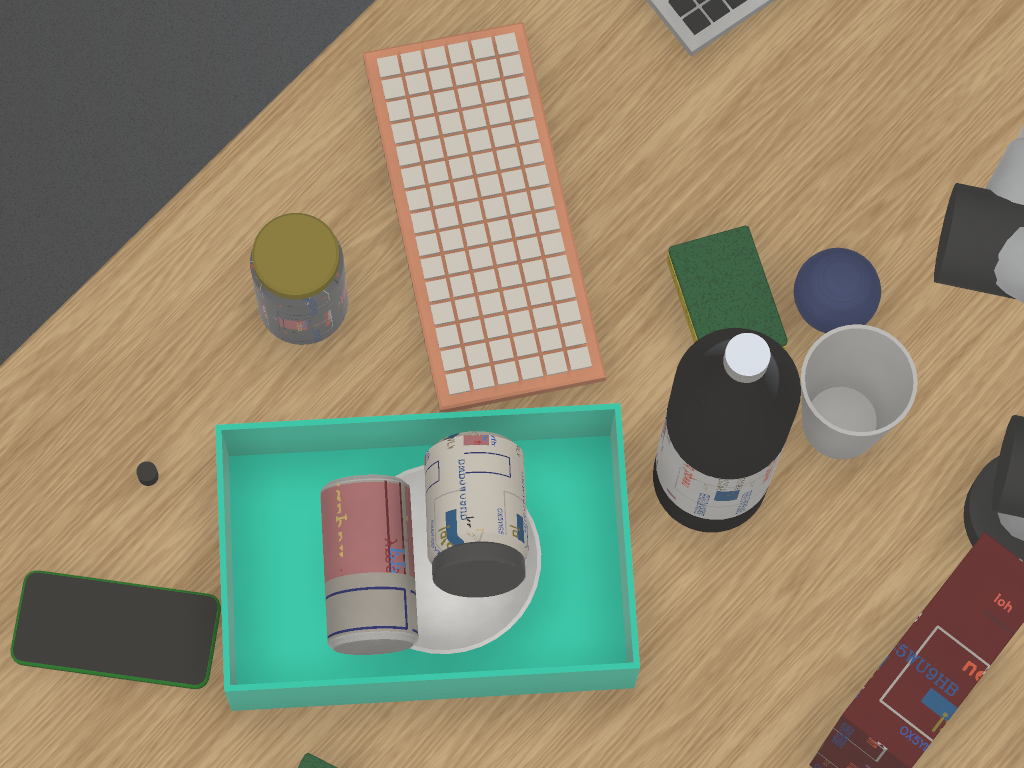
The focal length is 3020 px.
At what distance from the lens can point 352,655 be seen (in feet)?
7.384

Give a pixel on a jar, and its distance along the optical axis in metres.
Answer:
(299,278), 2.212 metres

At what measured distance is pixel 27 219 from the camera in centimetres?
335.5

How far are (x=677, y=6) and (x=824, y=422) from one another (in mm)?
393

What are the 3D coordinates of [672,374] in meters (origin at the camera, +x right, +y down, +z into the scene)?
(0.124, -0.007, 2.322)

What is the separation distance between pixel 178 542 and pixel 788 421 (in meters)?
0.498

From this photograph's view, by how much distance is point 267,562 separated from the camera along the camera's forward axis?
89.37 inches

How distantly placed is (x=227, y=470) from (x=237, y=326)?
0.124 meters

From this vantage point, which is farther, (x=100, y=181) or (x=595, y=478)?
(x=100, y=181)

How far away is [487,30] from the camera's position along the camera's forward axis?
2387 mm

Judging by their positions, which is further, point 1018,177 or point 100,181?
point 100,181

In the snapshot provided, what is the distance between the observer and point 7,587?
2.264m

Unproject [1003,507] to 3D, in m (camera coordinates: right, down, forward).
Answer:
(0.351, 0.088, 2.155)

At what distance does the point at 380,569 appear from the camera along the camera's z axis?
7.137 feet

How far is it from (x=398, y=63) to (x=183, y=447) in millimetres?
351

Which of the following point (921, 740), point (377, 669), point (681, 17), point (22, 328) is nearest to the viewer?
point (921, 740)

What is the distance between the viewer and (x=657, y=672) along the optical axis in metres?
2.254

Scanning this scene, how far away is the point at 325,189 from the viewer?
2.361 m
